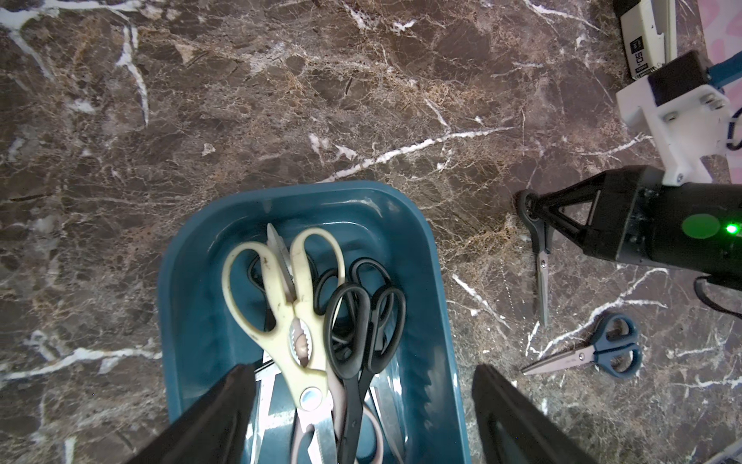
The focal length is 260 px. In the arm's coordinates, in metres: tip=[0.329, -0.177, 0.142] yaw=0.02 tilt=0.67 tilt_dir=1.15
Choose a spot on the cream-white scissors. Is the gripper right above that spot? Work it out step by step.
Cream-white scissors: at (297, 353)
Where the gripper would land: (319, 324)
Error right in the image ≈ -0.014 m
Error up in the image ≈ -0.019 m
Image right, in the arm's axes = (cos(yaw), sin(yaw)) = (cos(0.02), sin(0.02)) = (1.000, 0.020)
Image up, in the arm's axes = (-sin(yaw), cos(yaw)) = (-0.020, 1.000)
Move = error right × image right + error up × image up = -0.014 × (1.000, 0.020) + (-0.019) × (-0.020, 1.000) = (-0.014, -0.019) m
New position = tip + move = (0.329, -0.177) + (-0.014, -0.019) = (0.315, -0.196) m
Length of the move = √((-0.014)² + (-0.019)²) = 0.024 m
Lined up (within 0.02 m)? 0.024 ≥ 0.02, so no
